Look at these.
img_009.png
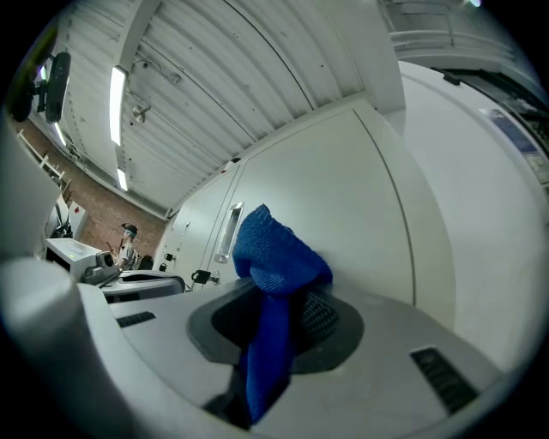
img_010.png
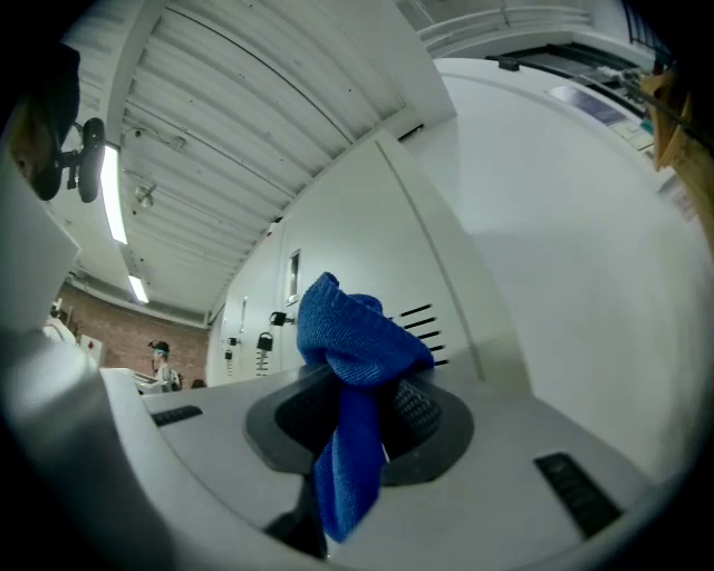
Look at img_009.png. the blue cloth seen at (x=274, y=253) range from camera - 78 mm
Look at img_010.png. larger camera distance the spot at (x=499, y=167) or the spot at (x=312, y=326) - the spot at (x=499, y=167)
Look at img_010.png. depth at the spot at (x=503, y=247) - 451 mm
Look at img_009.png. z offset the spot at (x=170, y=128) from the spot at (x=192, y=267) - 1002 mm
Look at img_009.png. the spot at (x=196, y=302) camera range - 53 mm
